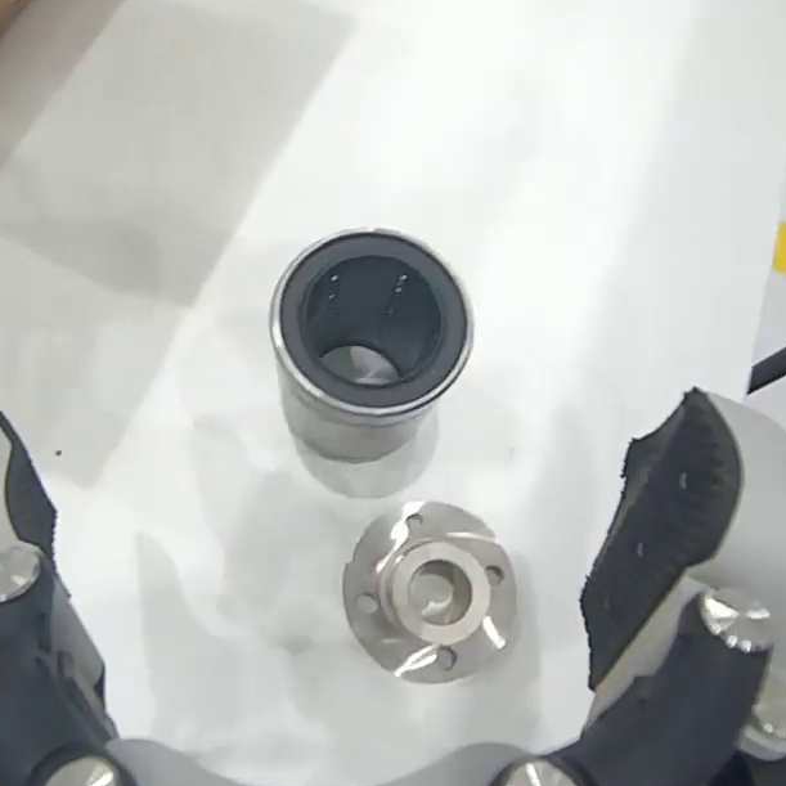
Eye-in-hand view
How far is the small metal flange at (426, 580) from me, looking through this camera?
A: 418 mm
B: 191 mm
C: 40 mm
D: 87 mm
B
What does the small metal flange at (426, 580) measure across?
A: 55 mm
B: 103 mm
A
